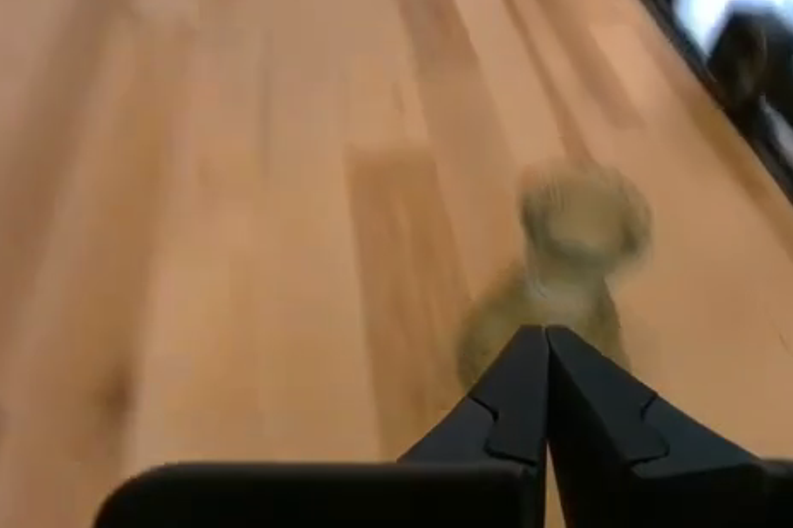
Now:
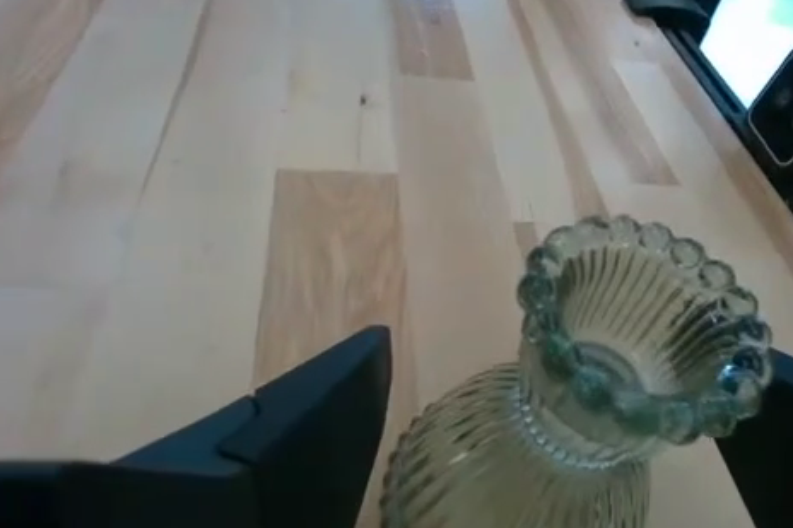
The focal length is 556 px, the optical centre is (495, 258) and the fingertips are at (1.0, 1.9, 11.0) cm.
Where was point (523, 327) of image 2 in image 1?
[528, 235]
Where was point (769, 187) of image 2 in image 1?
[725, 119]
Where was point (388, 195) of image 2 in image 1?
[428, 162]
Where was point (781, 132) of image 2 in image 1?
[730, 74]
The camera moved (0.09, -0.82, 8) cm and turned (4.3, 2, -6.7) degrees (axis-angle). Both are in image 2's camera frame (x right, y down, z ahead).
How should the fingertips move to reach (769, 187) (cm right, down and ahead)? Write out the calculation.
Match in image 1: (725, 119)
Lens distortion: small
Without the rotation = (725, 119) rotated by (-4.3, -2, 6.7) degrees = (711, 190)
Shift in x = 711 - 769 = -58 px
Pixels from centre = 711 - 495 = 216 px
Depth = (focal length * move right - pixels from centre * move ahead) / shift = (556 * 0.09 - 216 * 8) / (-58) = (50.04 - 1728) / (-58) = -1677.96 / (-58) = 28.9 cm
Right of the camera = (x - centre x) * depth / focal length = (769 - 495) * 28.9 / 556 = 14.2 cm
Down from the camera = (y - centre y) * depth / focal length = (187 - 258) * 28.9 / 556 = -3.7 cm
Offset = (right, down, depth) - fingertips = (14.2, -3.7, 28.9) - (1.0, 1.9, 11.0) = (13.2, -5.6, 17.9) cm
Between the fingers? no
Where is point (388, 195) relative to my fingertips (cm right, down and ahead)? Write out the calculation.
Match in image 1: (428, 162)
Lens distortion: small
Without the rotation = (428, 162) rotated by (-4.3, -2, 6.7) degrees = (418, 196)
Shift in x = 418 - 388 = 30 px
Pixels from centre = 418 - 495 = -77 px
Depth = (focal length * move right - pixels from centre * move ahead) / shift = (556 * 0.09 - (-77) * 8) / 30 = (50.04 - (-616)) / 30 = 666.04 / 30 = 22.2 cm
Right of the camera = (x - centre x) * depth / focal length = (388 - 495) * 22.2 / 556 = -4.3 cm
Down from the camera = (y - centre y) * depth / focal length = (195 - 258) * 22.2 / 556 = -2.5 cm
Offset = (right, down, depth) - fingertips = (-4.3, -2.5, 22.2) - (1.0, 1.9, 11.0) = (-5.3, -4.4, 11.2) cm
Between the fingers? no
